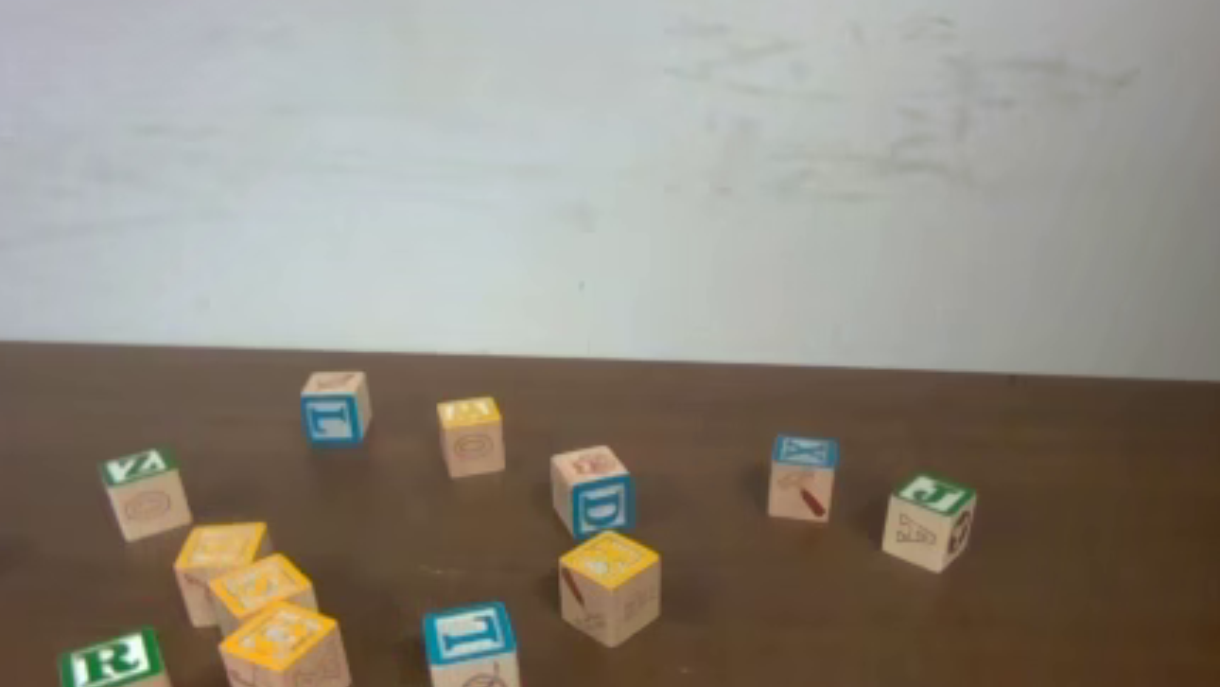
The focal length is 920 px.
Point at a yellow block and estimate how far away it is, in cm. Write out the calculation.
Pixel: (287, 628)
Endpoints: (246, 661), (311, 610)
Apparent span = sqrt((311 - 246)^2 + (661 - 610)^2) = 83 px
Real span: about 2.8 cm
Distance from the camera = focal length * real span / apparent span = 920 * 2.8 / 83 = 31.0 cm
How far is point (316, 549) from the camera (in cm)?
43.3
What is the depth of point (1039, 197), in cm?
56.3
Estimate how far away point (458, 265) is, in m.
0.609
